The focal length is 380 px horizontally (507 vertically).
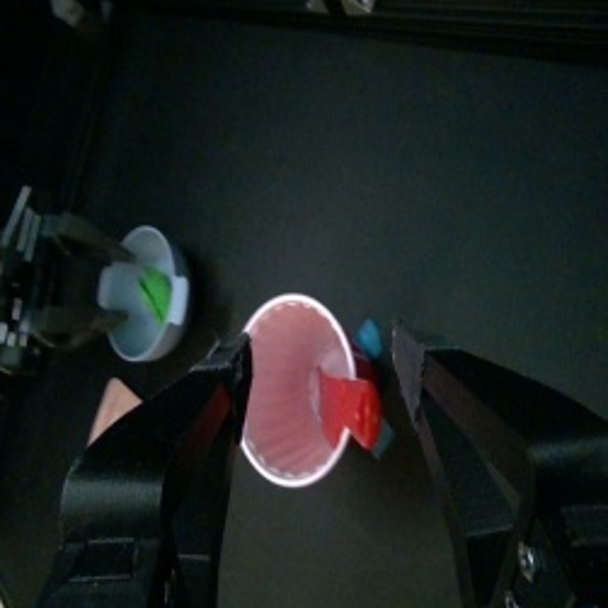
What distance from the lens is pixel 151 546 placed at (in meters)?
0.069

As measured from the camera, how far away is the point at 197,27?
1.978 feet

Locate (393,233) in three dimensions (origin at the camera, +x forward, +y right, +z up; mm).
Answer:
(361, 85, 50)

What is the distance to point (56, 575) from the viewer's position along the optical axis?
0.067 metres

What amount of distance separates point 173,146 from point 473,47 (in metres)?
0.432

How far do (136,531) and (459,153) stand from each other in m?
0.342

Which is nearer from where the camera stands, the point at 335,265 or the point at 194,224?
the point at 335,265

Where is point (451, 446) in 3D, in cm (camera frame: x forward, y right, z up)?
(11.5, 4.5, -3.2)

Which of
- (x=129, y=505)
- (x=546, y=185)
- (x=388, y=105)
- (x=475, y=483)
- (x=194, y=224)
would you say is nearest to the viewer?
(x=129, y=505)

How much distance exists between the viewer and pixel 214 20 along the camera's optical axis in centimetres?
58.0

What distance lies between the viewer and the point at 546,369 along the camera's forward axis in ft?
0.911

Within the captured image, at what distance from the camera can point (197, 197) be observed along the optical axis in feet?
1.753

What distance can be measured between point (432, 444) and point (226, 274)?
0.392 m

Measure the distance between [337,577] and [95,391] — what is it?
0.454m

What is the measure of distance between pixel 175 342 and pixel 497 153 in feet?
1.260

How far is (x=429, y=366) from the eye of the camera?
0.112m

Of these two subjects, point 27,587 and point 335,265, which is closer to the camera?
point 335,265

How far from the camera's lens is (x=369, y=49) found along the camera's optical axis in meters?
0.409

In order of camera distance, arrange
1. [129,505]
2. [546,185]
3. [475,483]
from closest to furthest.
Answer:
[129,505]
[475,483]
[546,185]

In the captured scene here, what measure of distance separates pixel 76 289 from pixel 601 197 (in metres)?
0.742

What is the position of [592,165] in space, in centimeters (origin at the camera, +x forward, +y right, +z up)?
(28.0, 21.3, 7.7)

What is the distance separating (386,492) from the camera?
0.331 m

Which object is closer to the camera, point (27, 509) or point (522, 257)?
point (522, 257)
